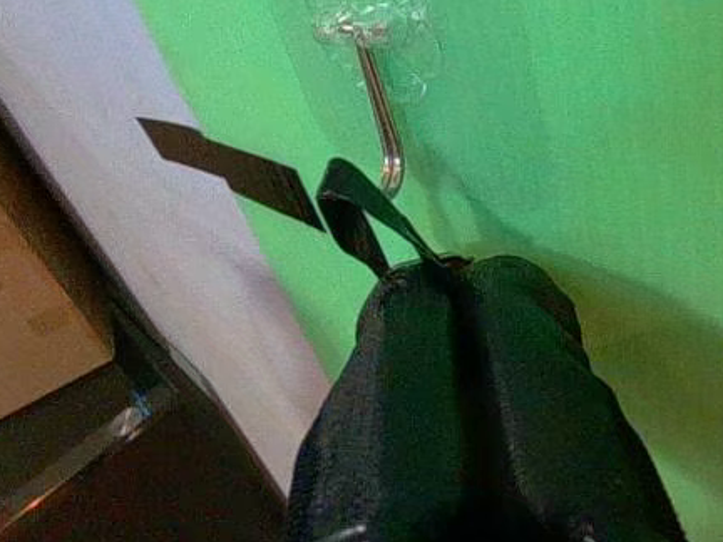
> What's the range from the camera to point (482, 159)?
Roughly 9.6 cm.
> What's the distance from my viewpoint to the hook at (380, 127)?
About 10.5 cm.
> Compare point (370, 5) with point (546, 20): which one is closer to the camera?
Point (546, 20), it seems.
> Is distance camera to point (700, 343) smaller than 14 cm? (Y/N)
Y
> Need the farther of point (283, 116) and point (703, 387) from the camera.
Point (283, 116) is the farther one.
